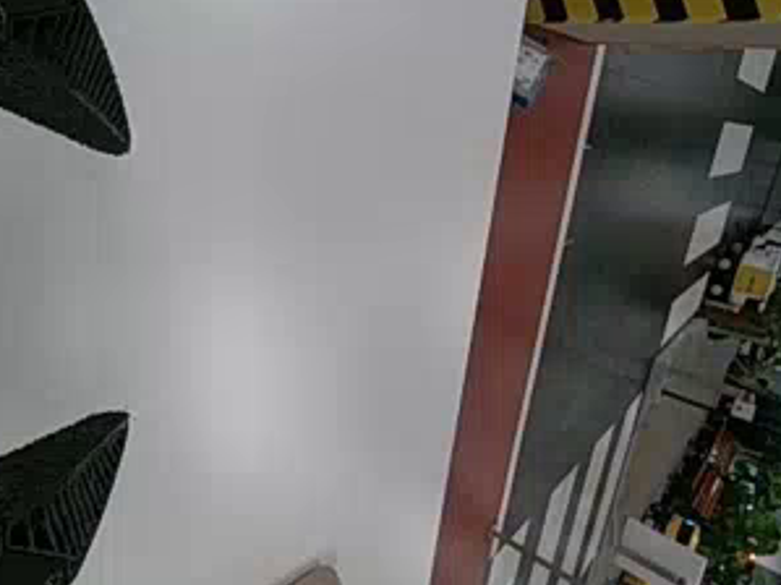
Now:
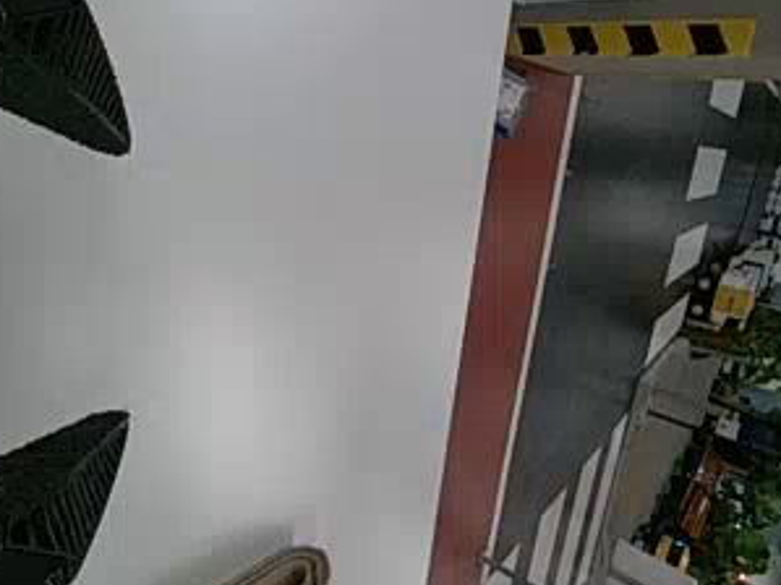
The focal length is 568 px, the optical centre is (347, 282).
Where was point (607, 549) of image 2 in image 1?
[617, 528]
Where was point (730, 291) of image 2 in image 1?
[751, 271]
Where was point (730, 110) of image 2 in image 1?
[758, 84]
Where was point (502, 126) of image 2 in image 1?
[521, 97]
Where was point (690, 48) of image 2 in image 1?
[721, 13]
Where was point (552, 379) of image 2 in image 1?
[566, 358]
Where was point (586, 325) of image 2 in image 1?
[602, 303]
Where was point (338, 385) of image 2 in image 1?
[344, 351]
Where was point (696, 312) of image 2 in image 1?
[715, 292]
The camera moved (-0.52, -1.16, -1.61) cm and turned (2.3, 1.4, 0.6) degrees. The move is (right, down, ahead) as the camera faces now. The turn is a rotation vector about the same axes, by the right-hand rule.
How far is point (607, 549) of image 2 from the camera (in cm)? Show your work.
Same point in image 1: (617, 528)
Lens distortion: small
With the camera's turn undone = (617, 528) rotated by (-2.3, -1.4, -0.6) degrees = (608, 550)
Disparity in x = 608 - 607 = 1 px, too small to triangulate
Estimated depth: about 668.4 cm
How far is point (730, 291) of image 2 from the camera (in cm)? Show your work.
Same point in image 1: (751, 271)
Lens distortion: small
With the camera's turn undone = (751, 271) rotated by (-2.3, -1.4, -0.6) degrees = (730, 290)
Disparity in y = 290 - 291 = -1 px, too small to triangulate
Estimated depth: about 744.3 cm
